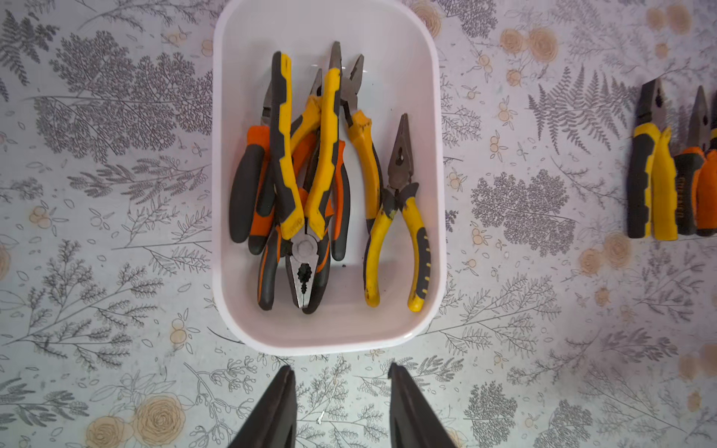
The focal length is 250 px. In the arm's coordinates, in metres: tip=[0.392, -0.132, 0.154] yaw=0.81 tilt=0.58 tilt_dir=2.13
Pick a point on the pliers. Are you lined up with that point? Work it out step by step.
Pliers: at (399, 198)
Where the gripper would land: (326, 308)
Error right in the image ≈ 0.057 m
Error up in the image ≈ 0.086 m
Image right, in the arm's axes = (cos(yaw), sin(yaw)) = (cos(0.81), sin(0.81)) = (0.689, 0.724)
Image up, in the arm's axes = (-sin(yaw), cos(yaw)) = (-0.724, 0.689)
Move = error right · image right + error up · image up = 0.057 · (0.689, 0.724) + 0.086 · (-0.724, 0.689) = (-0.023, 0.101) m
New position = tip + move = (0.392, -0.132) + (-0.023, 0.101) = (0.369, -0.031) m
Length of the move = √((-0.023)² + 0.101²) = 0.104 m
Lined up (within 0.02 m)? 0.104 ≥ 0.02, so no
